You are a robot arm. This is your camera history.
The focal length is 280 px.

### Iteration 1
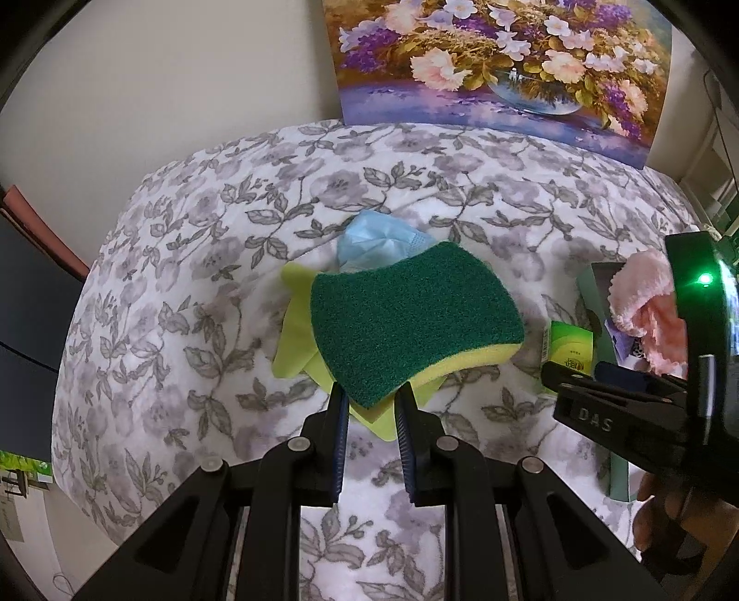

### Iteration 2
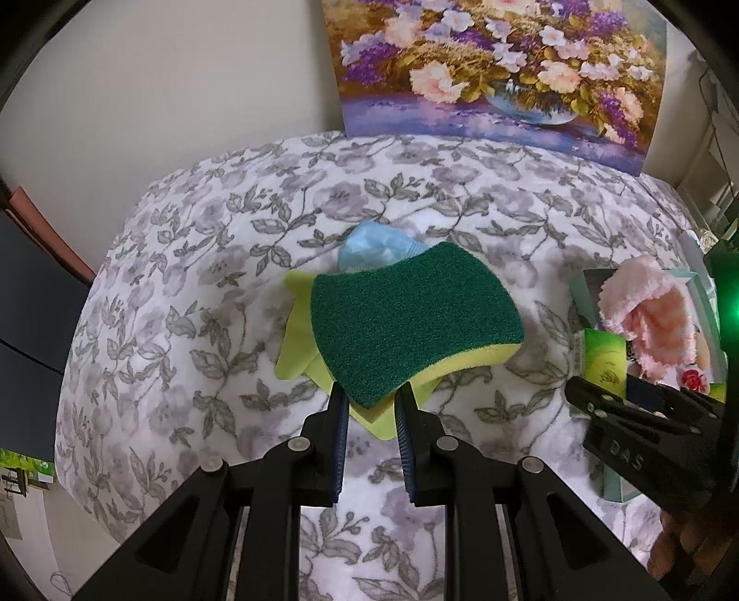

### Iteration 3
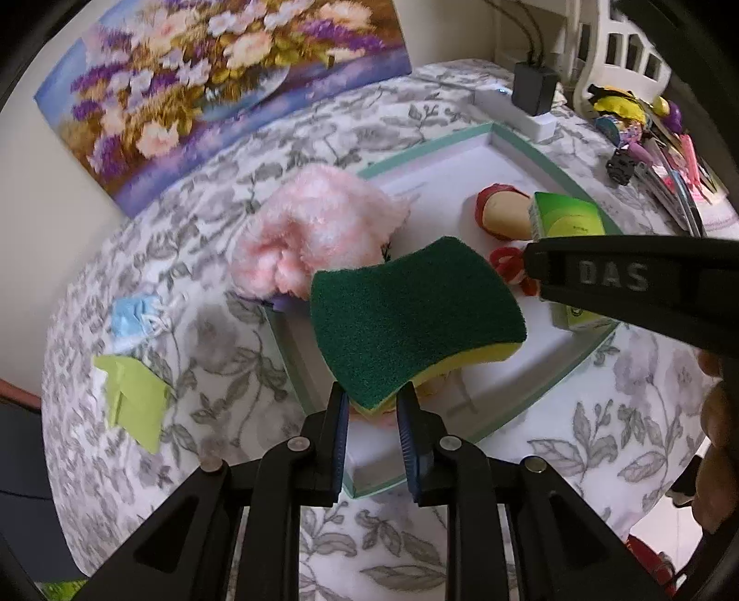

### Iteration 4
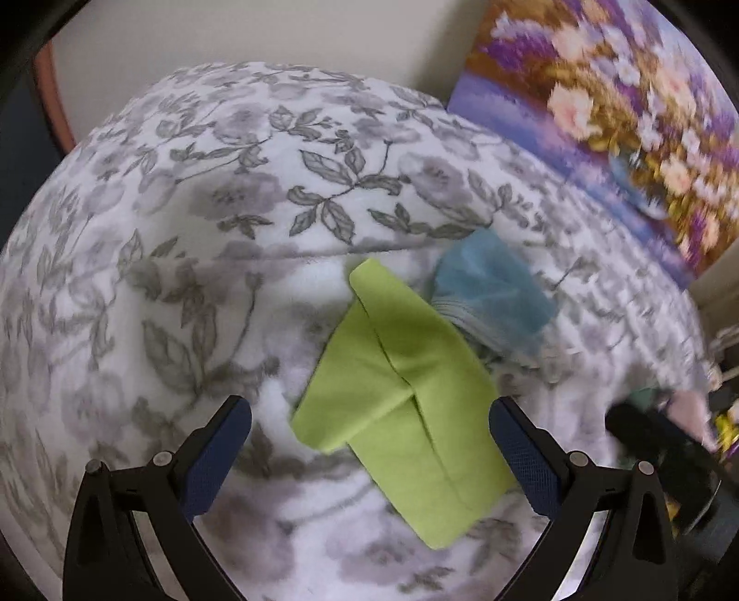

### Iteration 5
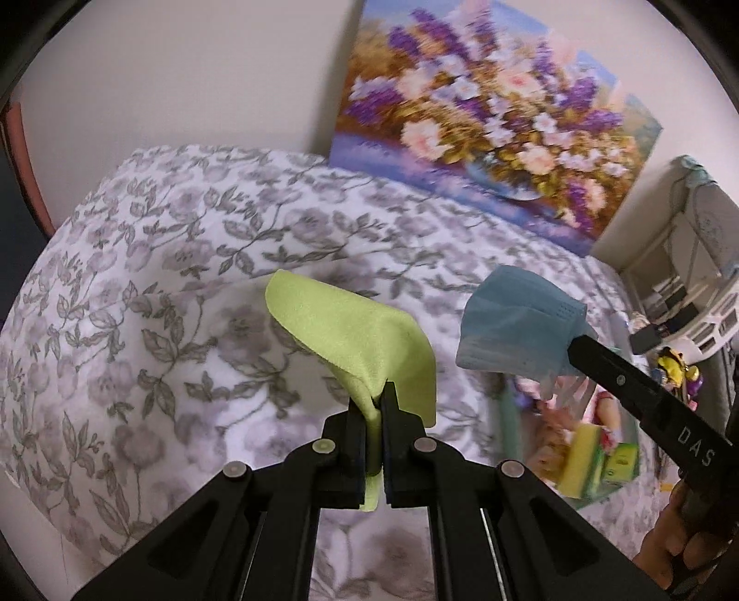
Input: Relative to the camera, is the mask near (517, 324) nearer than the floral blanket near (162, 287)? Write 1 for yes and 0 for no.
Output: 1
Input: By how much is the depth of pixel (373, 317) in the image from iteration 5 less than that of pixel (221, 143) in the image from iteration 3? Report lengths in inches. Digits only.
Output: 9.7
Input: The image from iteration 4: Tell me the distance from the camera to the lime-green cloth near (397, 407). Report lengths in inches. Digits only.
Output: 5.8
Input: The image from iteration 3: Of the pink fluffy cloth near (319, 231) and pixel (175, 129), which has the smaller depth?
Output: pink fluffy cloth near (319, 231)
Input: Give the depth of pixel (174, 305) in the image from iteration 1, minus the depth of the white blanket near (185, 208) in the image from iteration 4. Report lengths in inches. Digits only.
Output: 4.2
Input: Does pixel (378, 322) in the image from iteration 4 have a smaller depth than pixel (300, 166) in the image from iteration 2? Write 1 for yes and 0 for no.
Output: 1
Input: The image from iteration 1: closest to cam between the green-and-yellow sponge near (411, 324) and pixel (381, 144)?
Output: green-and-yellow sponge near (411, 324)
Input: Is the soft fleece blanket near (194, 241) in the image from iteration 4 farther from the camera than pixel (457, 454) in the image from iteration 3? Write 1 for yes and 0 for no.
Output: 1
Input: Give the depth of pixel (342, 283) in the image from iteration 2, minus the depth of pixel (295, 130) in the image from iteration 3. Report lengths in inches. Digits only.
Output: -7.9
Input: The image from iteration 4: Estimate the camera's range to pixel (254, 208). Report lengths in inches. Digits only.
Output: 7.1
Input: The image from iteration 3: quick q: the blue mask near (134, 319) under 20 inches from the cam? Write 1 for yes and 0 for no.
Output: 1
